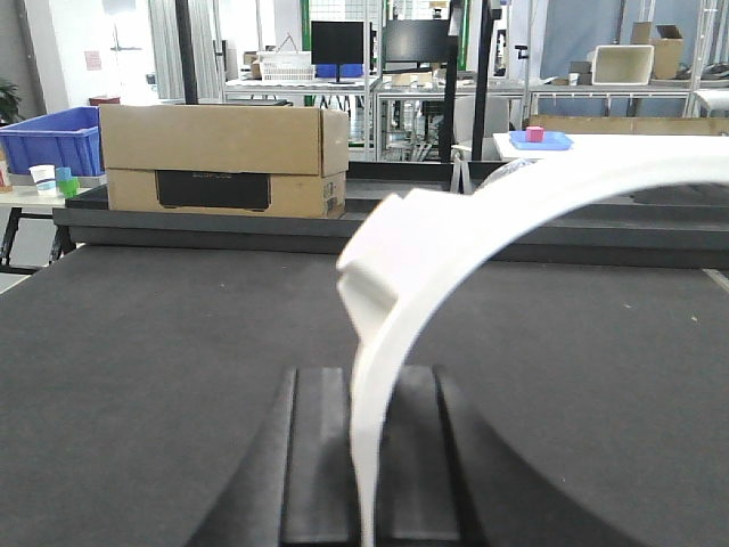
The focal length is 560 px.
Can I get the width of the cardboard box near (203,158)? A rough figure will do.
23 centimetres
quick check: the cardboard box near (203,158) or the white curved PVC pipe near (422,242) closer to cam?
the white curved PVC pipe
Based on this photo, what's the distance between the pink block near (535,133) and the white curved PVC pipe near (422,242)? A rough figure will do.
244 centimetres
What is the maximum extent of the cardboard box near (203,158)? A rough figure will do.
51 centimetres
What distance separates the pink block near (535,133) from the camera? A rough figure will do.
236 centimetres
